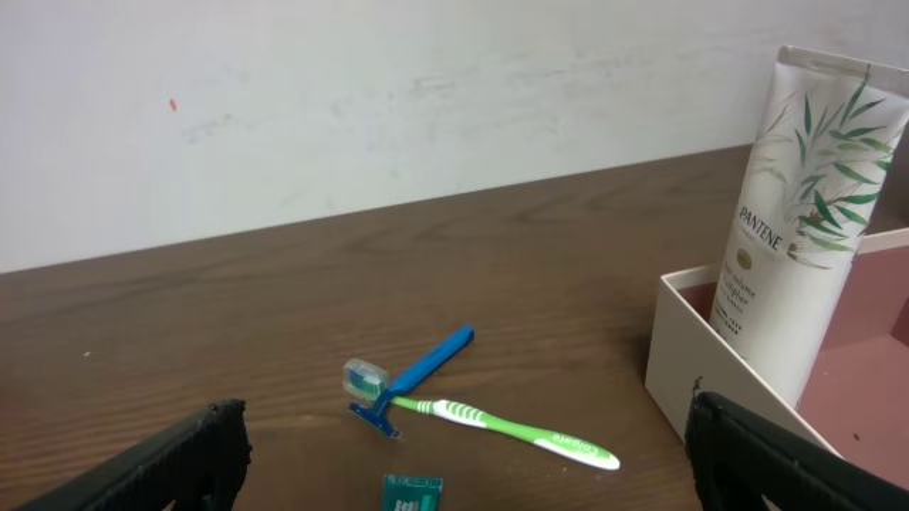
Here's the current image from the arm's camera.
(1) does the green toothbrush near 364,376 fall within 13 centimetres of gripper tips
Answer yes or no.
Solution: No
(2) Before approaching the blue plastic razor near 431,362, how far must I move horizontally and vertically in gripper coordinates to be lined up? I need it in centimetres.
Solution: Left: 2.0 centimetres; down: 14.8 centimetres
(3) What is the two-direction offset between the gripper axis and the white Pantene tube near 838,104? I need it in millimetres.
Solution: Right: 143 millimetres; up: 48 millimetres
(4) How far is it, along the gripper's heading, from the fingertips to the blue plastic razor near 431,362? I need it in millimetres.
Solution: Approx. 201 millimetres
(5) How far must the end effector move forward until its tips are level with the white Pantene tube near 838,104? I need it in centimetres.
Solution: Approx. 10.9 centimetres
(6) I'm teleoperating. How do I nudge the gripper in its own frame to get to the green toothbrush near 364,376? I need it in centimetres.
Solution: Left: 6.5 centimetres; down: 14.3 centimetres; forward: 17.9 centimetres
